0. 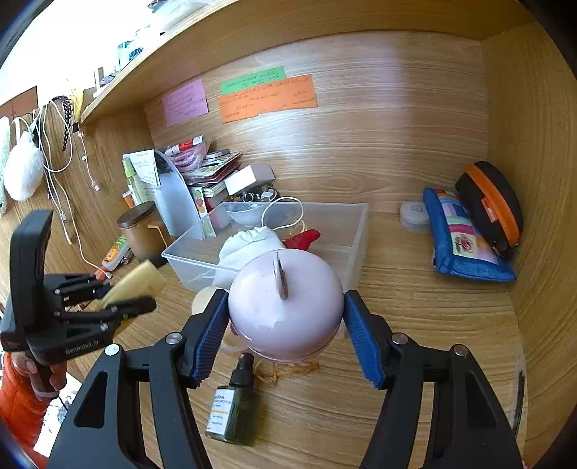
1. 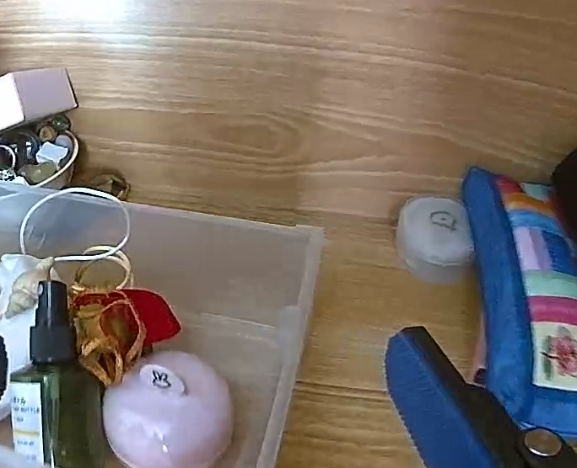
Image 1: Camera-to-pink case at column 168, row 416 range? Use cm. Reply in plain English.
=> The camera sees the pink case at column 168, row 416 at a depth of 21.3 centimetres.
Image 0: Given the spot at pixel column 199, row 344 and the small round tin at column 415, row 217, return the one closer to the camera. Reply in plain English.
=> Weighing the spot at pixel column 199, row 344 against the small round tin at column 415, row 217 for camera distance, the nearer is the spot at pixel column 199, row 344.
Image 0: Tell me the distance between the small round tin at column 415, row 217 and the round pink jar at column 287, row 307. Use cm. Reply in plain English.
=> The straight-line distance between the small round tin at column 415, row 217 and the round pink jar at column 287, row 307 is 33.2 centimetres.
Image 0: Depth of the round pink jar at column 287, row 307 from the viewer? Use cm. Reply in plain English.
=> The round pink jar at column 287, row 307 has a depth from the camera of 9.5 centimetres.
